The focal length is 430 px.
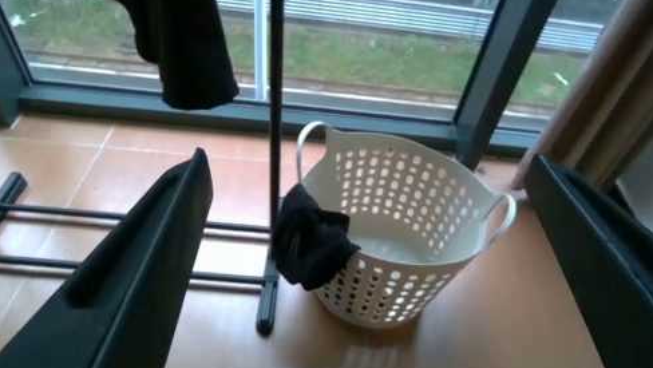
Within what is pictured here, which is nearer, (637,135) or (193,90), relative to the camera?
(193,90)

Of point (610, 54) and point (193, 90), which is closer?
point (193, 90)

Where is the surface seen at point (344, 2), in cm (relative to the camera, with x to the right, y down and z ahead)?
(5.7, -54.2, 130.0)

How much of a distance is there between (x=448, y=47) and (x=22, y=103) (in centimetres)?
135.7

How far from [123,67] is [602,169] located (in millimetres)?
1495

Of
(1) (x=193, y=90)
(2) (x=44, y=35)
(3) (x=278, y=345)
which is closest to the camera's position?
(1) (x=193, y=90)

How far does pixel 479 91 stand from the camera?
1341mm

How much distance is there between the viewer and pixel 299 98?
1.496m

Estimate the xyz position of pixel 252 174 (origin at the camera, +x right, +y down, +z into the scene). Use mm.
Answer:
(-220, -27, 1317)

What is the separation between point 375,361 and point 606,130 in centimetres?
87.1

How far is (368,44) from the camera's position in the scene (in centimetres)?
137.9

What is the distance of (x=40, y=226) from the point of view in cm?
111.6

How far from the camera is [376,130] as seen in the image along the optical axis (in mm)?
1471

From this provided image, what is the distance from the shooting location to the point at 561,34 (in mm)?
1263

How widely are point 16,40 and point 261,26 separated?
0.744 m

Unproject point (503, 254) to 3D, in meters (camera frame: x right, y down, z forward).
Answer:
(0.511, 0.204, 1.226)

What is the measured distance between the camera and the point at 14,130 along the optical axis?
52.90 inches

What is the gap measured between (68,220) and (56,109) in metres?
0.459

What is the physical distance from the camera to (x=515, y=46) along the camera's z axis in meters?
1.144

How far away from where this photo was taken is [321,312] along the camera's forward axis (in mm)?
1041

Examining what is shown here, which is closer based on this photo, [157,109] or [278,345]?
[278,345]

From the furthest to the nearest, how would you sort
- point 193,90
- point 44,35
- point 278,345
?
point 44,35
point 278,345
point 193,90

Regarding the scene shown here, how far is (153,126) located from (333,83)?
1.995 ft
